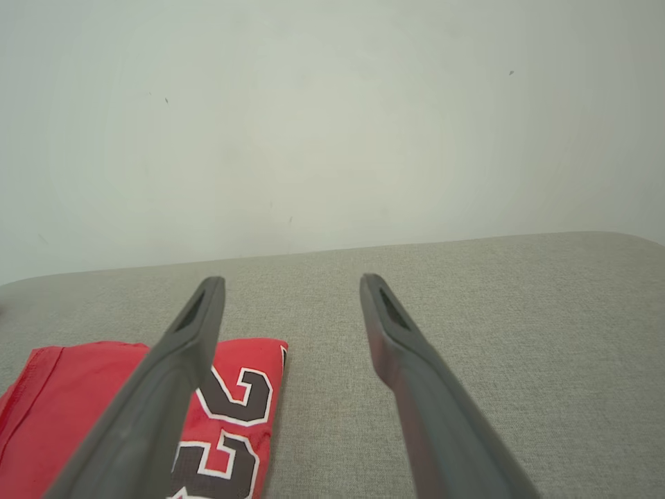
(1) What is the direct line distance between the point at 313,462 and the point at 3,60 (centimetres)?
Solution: About 84.9 centimeters.
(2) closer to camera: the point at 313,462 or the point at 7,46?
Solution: It looks like the point at 313,462 is nearer.
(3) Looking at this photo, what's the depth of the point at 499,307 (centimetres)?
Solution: The camera is 32.0 centimeters from the point at 499,307.
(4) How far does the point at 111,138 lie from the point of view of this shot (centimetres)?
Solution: Looks like 60.8 centimeters.
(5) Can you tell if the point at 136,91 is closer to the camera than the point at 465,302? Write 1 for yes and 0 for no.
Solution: 0
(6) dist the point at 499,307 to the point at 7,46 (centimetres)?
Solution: approx 88.7 centimeters
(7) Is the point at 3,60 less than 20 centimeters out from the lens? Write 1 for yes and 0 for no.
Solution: 0
